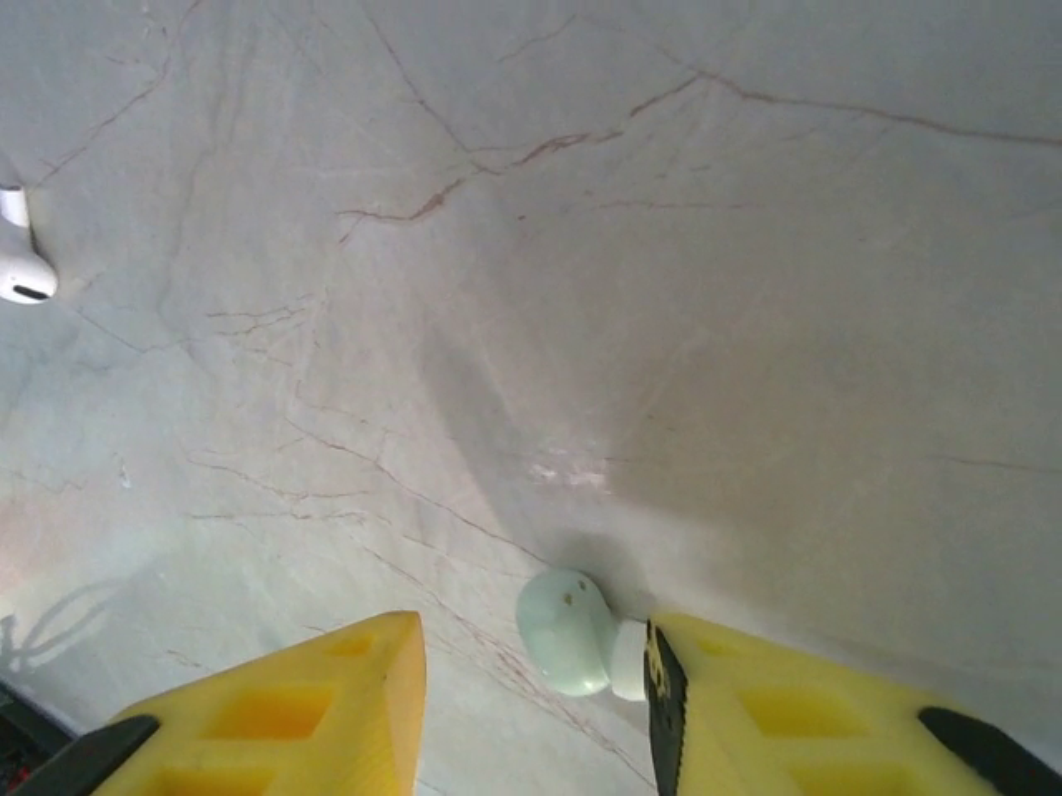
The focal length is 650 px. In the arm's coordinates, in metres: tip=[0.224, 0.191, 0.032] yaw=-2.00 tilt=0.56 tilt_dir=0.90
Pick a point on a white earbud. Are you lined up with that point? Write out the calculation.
White earbud: pixel (27, 277)
Where the gripper would land: (605, 565)
Offset right in the image ≈ -0.171 m
Offset up in the image ≈ 0.039 m
Image right, in the arm's axes = (cos(yaw), sin(yaw)) = (cos(-2.00), sin(-2.00)) = (-0.416, -0.909)
Image up, in the arm's axes = (-sin(yaw), cos(yaw)) = (0.909, -0.416)
Move = offset right · image right + offset up · image up = -0.171 · (-0.416, -0.909) + 0.039 · (0.909, -0.416) = (0.107, 0.139) m
New position = tip + move = (0.224, 0.191) + (0.107, 0.139) = (0.331, 0.330) m
Length of the move = √(0.107² + 0.139²) = 0.175 m
Lined up (within 0.02 m)? 0.175 ≥ 0.02, so no
